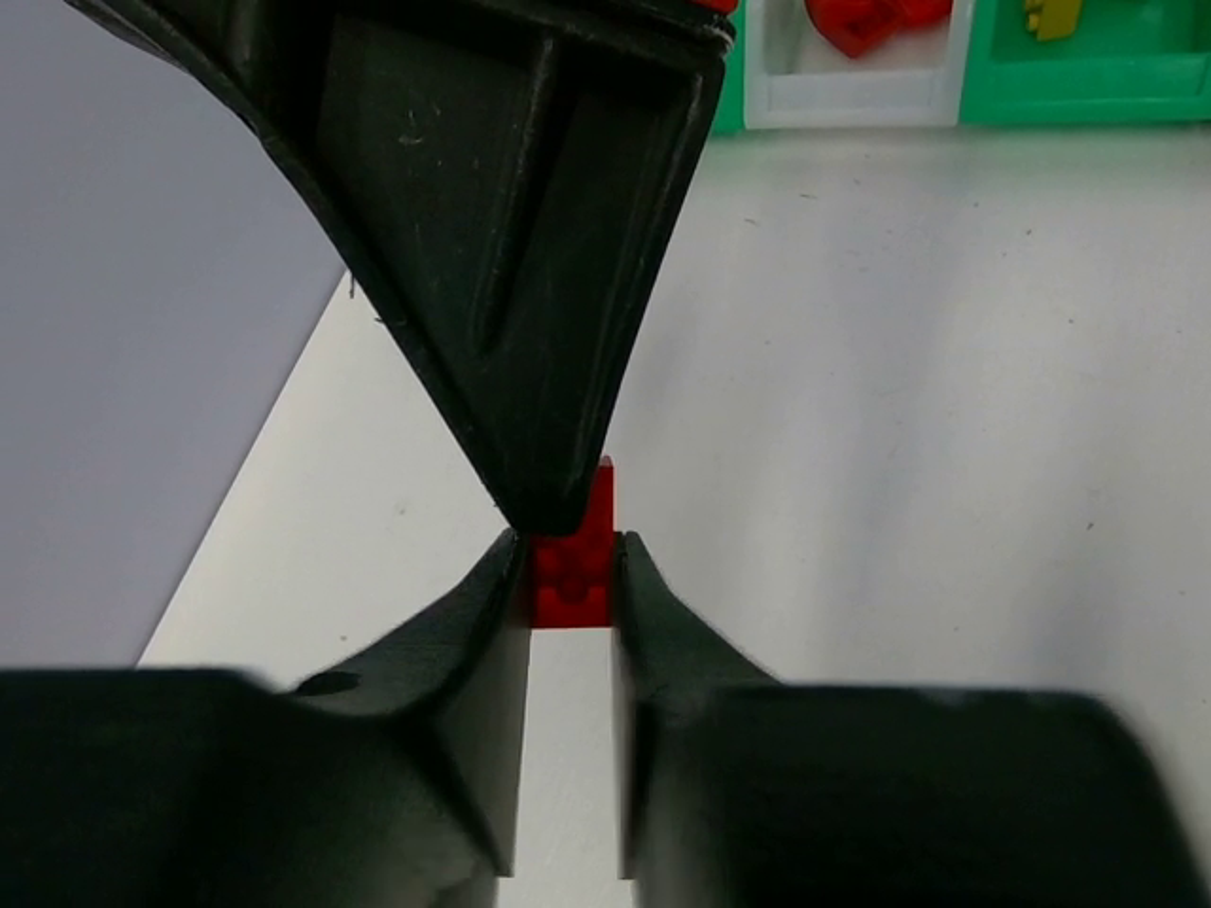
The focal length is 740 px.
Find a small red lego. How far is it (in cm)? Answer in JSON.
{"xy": [574, 566], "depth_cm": 13.3}
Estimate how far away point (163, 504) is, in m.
0.473
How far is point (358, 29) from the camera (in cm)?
10.2
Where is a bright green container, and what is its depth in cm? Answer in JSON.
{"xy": [1132, 65], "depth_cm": 35.9}
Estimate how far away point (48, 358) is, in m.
0.393
